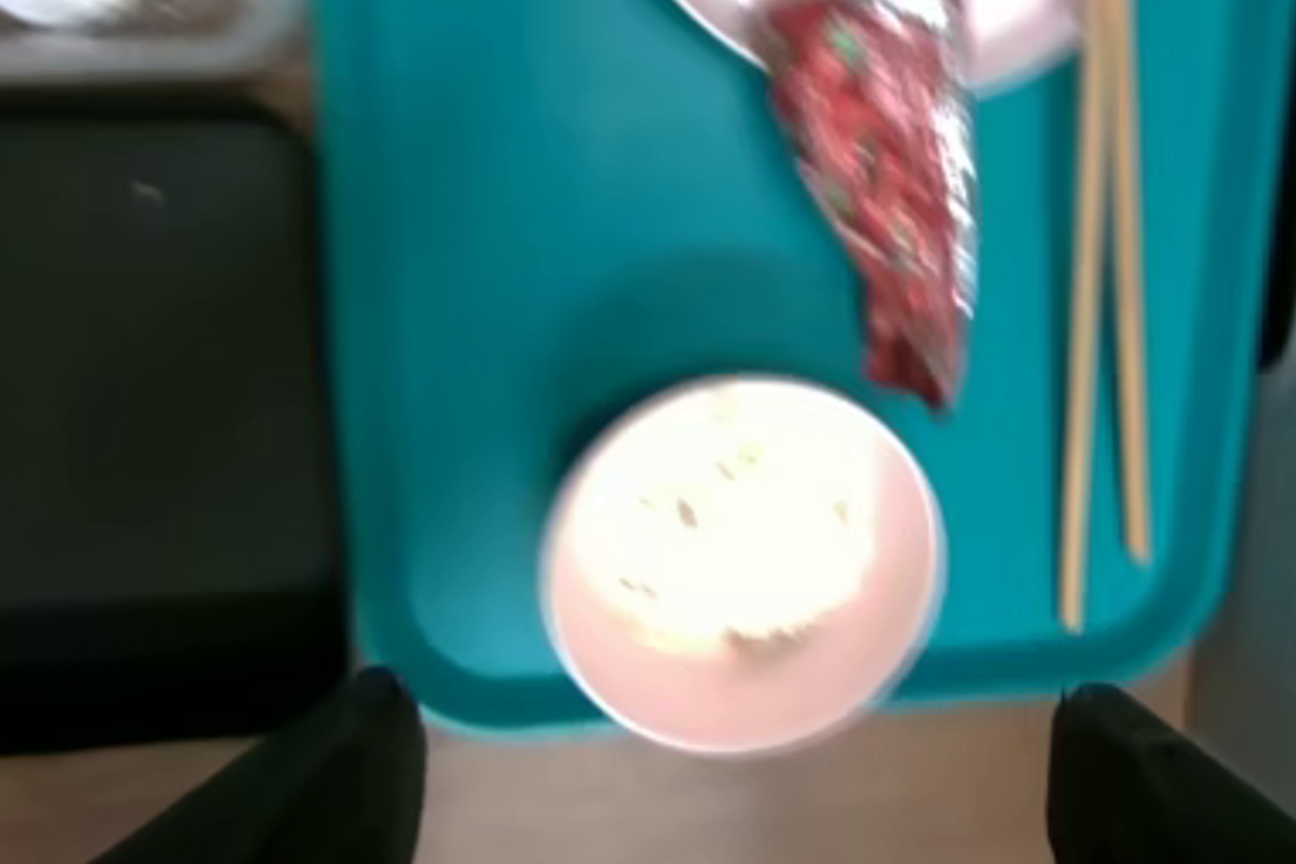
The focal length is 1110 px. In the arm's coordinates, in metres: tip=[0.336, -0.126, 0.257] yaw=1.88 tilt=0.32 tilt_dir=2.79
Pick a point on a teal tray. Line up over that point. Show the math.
Teal tray: at (583, 250)
Spot straight below the gripper: (573, 273)
Offset right in the image: about 0.003 m
Offset up in the image: about 0.009 m
Image right, in the arm's axes = (cos(yaw), sin(yaw)) = (cos(1.88), sin(1.88)) = (-0.304, 0.953)
Image up, in the arm's axes = (-sin(yaw), cos(yaw)) = (-0.953, -0.304)
Move = offset right * image right + offset up * image up = 0.003 * (-0.304, 0.953) + 0.009 * (-0.953, -0.304) = (-0.009, 0.000) m
Target = tip + move = (0.336, -0.126) + (-0.009, 0.000) = (0.327, -0.126) m
Length of the move = sqrt((-0.009)^2 + 0.000^2) = 0.009 m
Already lined up (within 0.02 m)? 0.009 < 0.02, so yes
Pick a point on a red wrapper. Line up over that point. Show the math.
Red wrapper: at (869, 42)
Spot straight below the gripper: (573, 273)
Offset right in the image: about 0.080 m
Offset up in the image: about 0.070 m
Image right, in the arm's axes = (cos(yaw), sin(yaw)) = (cos(1.88), sin(1.88)) = (-0.304, 0.953)
Image up, in the arm's axes = (-sin(yaw), cos(yaw)) = (-0.953, -0.304)
Move = offset right * image right + offset up * image up = 0.080 * (-0.304, 0.953) + 0.070 * (-0.953, -0.304) = (-0.091, 0.055) m
Target = tip + move = (0.336, -0.126) + (-0.091, 0.055) = (0.245, -0.071) m
Length of the move = sqrt((-0.091)^2 + 0.055^2) = 0.106 m
Already lined up (within 0.02 m)? 0.106 >= 0.02, so no
